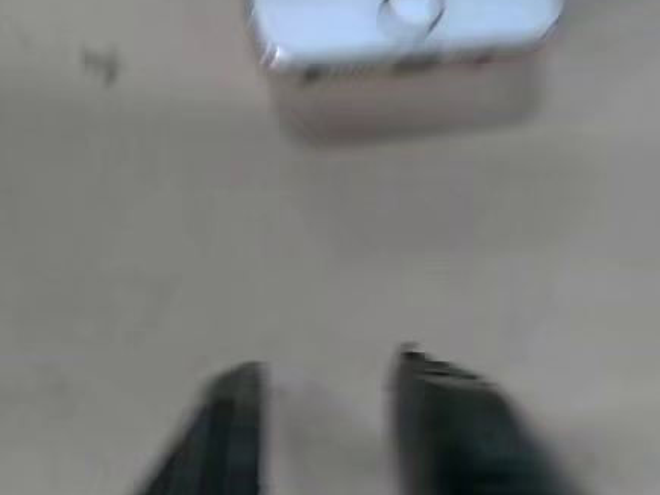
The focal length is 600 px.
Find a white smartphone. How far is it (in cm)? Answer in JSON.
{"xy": [320, 20], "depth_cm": 10.9}
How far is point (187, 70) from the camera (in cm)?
11.7
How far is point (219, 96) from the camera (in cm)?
11.8
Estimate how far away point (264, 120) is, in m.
0.118
